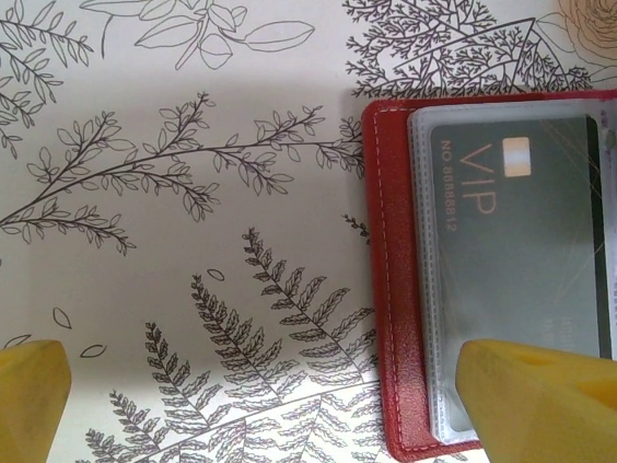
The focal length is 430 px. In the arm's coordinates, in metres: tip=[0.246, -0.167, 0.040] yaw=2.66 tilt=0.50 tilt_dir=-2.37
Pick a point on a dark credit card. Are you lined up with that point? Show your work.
Dark credit card: at (530, 233)
Spot straight below the gripper: (261, 324)
Gap right in the image ≈ 0.076 m
Gap up in the image ≈ 0.024 m
Image right, in the arm's axes = (cos(yaw), sin(yaw)) = (cos(2.66), sin(2.66)) = (-0.886, 0.463)
Image up, in the arm's axes = (-sin(yaw), cos(yaw)) = (-0.463, -0.886)
Move = gap right × image right + gap up × image up = 0.076 × (-0.886, 0.463) + 0.024 × (-0.463, -0.886) = (-0.078, 0.014) m
Goal = tip + move = (0.246, -0.167) + (-0.078, 0.014) = (0.168, -0.153) m
Length of the move = √((-0.078)² + 0.014²) = 0.079 m
Lined up (within 0.02 m)? 0.079 ≥ 0.02, so no
